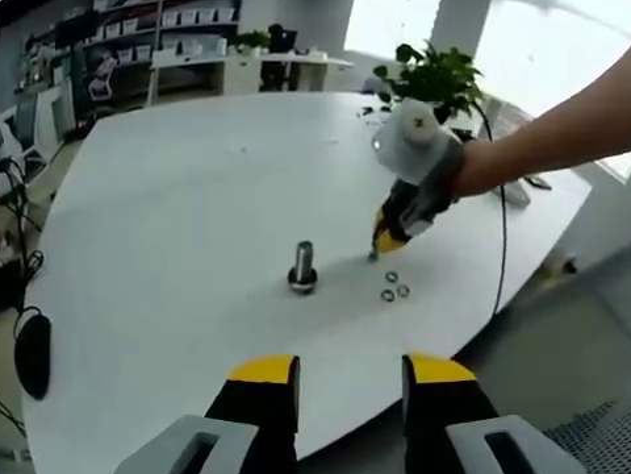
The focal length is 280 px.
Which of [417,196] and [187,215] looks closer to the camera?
[417,196]

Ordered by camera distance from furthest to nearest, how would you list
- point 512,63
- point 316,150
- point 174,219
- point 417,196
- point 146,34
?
point 146,34, point 512,63, point 316,150, point 174,219, point 417,196

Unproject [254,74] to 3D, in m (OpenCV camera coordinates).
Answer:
(-0.715, -1.762, 2.644)

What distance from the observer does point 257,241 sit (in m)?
0.40

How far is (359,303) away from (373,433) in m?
0.16

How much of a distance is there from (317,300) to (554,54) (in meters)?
2.97

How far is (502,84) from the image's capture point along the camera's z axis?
6.592ft

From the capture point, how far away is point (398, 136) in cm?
23.8

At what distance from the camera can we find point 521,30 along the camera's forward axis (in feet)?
5.15

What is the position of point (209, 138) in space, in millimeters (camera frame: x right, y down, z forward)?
(-288, -257, 677)

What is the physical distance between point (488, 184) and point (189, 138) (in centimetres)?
70.5

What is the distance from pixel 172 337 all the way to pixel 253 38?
3.56 m

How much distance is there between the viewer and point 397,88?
87.0cm

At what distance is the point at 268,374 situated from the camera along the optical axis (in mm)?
93

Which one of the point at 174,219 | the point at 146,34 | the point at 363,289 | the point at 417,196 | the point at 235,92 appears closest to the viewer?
the point at 417,196

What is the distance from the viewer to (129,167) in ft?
1.75

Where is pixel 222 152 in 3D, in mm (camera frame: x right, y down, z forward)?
(-223, -198, 616)

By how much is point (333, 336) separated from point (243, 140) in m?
0.56

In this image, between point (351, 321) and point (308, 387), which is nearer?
point (308, 387)

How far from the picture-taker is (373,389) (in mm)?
253

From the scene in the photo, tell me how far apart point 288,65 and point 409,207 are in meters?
4.11

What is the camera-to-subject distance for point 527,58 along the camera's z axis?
5.457 ft

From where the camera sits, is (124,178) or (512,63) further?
(512,63)
